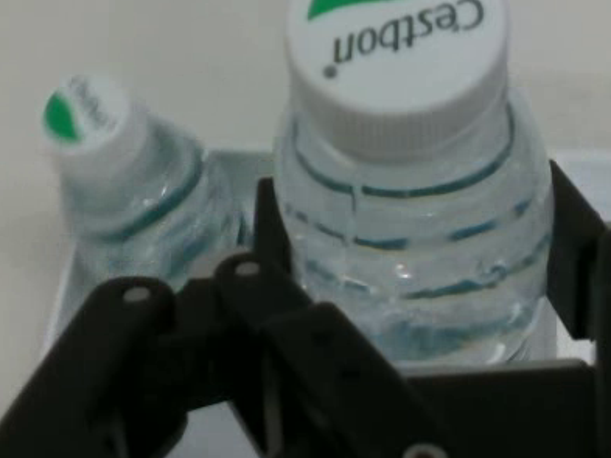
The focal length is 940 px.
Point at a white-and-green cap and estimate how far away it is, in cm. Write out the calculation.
Pixel: (94, 123)
Edge pixels: (73, 76), (117, 172)
Size in pixels = √((117 - 73)² + (172 - 76)²) = 106 px
Physical size ≈ 3.4 cm
Depth = focal length × physical size / size in pixels = 940 × 3.4 / 106 = 30.2 cm
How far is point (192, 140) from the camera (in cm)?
33.6
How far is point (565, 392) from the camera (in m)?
0.112
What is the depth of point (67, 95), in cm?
29.5
